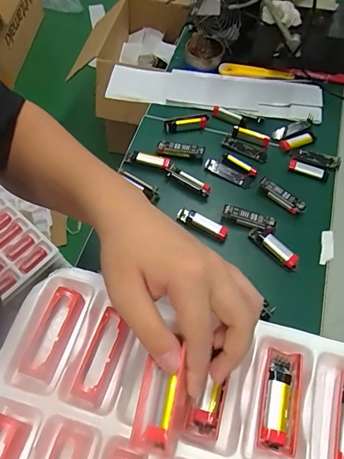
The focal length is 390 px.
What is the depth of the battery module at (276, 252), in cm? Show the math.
Edges: (251, 230), (297, 267)
Real span parallel to the image plane ≈ 7.3 cm
Apparent span = √((297 - 251)² + (267 - 230)²) = 59 px
Distance from the camera = focal length × real span / apparent span = 390 × 7.3 / 59 = 48.3 cm
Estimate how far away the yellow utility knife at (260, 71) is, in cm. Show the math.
Edges: (218, 68), (294, 76)
Real span parallel to the image plane ≈ 12.7 cm
Apparent span = √((294 - 218)² + (76 - 68)²) = 76 px
Distance from the camera = focal length × real span / apparent span = 390 × 12.7 / 76 = 65.2 cm
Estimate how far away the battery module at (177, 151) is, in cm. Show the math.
Edges: (156, 147), (203, 153)
Real span parallel to the image plane ≈ 6.8 cm
Apparent span = √((203 - 156)² + (153 - 147)²) = 47 px
Distance from the camera = focal length × real span / apparent span = 390 × 6.8 / 47 = 56.4 cm
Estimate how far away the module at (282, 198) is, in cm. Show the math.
Edges: (259, 182), (303, 211)
Real span parallel to the image plane ≈ 7.1 cm
Apparent span = √((303 - 259)² + (211 - 182)²) = 53 px
Distance from the camera = focal length × real span / apparent span = 390 × 7.1 / 53 = 52.2 cm
